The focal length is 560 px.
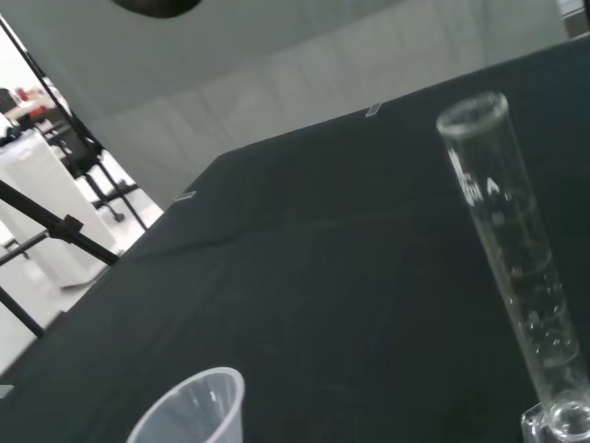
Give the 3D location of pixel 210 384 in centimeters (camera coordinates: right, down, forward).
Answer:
(-4.4, 8.1, 28.3)

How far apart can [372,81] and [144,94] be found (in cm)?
94.7

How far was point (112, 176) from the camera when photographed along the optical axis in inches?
139.30

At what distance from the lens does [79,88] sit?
7.337ft

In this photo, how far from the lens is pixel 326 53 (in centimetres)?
150.1

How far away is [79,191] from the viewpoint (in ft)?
9.256

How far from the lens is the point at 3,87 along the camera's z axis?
3822 mm

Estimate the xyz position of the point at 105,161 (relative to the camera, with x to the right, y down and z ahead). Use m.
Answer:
(-1.195, -0.377, 3.526)

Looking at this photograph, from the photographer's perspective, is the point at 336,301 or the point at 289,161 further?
the point at 289,161

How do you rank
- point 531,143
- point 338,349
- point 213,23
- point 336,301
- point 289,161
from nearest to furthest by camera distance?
point 338,349 → point 336,301 → point 531,143 → point 289,161 → point 213,23

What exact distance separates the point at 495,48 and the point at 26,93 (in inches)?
139.85

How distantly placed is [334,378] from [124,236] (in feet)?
9.759

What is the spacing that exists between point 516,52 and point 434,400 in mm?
1076

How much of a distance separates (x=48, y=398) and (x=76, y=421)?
8.1 centimetres

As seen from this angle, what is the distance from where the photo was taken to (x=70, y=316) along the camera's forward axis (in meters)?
0.768

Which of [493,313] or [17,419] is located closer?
[493,313]

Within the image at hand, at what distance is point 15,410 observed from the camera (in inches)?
24.41

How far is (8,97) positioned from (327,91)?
306.3cm

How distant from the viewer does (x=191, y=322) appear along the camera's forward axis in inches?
23.85

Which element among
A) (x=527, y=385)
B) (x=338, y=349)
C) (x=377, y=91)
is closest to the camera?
(x=527, y=385)

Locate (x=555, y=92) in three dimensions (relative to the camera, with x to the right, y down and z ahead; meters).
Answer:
(0.304, -0.153, 0.670)

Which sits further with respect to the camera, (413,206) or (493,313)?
(413,206)

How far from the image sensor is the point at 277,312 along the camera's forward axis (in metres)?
0.548
